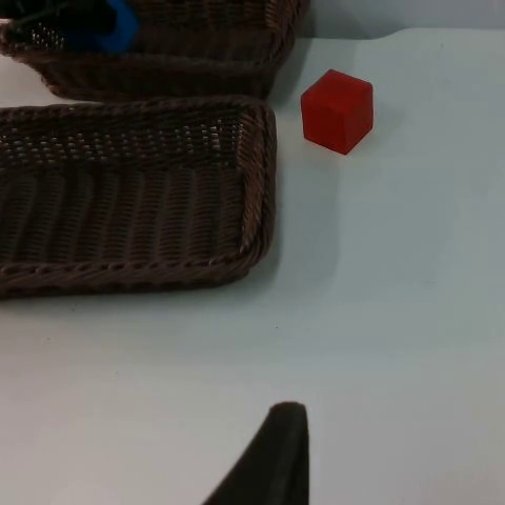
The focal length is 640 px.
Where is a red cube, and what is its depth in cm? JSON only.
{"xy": [338, 105], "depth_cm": 56.1}
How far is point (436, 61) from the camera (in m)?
0.684
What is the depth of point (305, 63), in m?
0.694
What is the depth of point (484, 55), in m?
0.686
